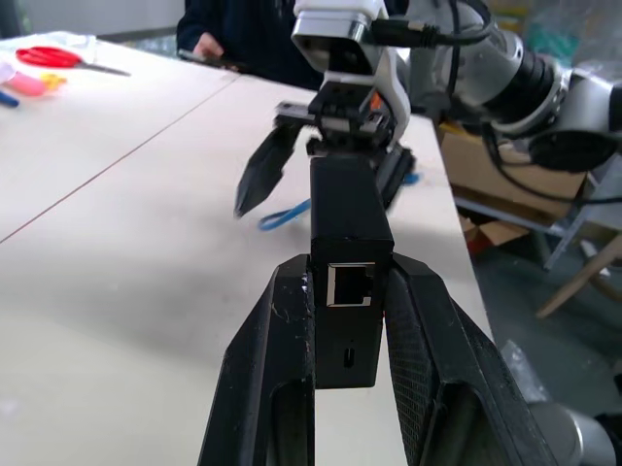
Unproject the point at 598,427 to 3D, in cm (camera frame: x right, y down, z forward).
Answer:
(25.4, 16.9, 33.2)

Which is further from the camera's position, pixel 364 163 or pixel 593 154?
pixel 593 154

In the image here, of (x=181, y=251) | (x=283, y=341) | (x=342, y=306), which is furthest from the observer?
(x=181, y=251)

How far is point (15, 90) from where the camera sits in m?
0.457

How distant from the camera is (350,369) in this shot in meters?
0.103

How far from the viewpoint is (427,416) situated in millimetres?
63

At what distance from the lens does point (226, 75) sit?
0.704 meters

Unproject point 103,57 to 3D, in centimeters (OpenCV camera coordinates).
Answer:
(-34.5, -29.9, 62.9)

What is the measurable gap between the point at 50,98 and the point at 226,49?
1.748 ft

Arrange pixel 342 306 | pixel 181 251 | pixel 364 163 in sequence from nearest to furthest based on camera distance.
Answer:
pixel 342 306 < pixel 364 163 < pixel 181 251

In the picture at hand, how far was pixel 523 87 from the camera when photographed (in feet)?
0.911

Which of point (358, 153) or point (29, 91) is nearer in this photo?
point (358, 153)

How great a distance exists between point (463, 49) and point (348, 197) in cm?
21.1

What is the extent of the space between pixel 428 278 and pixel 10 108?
1.727ft

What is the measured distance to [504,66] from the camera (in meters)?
0.266

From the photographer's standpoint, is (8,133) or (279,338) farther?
(8,133)

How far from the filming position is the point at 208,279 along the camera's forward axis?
0.928 feet

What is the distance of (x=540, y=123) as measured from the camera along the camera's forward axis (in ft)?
0.976

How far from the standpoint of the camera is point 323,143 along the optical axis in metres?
0.251

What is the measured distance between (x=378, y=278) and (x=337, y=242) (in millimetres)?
14

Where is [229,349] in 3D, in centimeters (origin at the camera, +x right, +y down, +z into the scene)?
(-1.4, 2.0, 6.8)

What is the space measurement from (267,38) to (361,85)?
766 mm

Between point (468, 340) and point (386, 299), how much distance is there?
2.9 cm
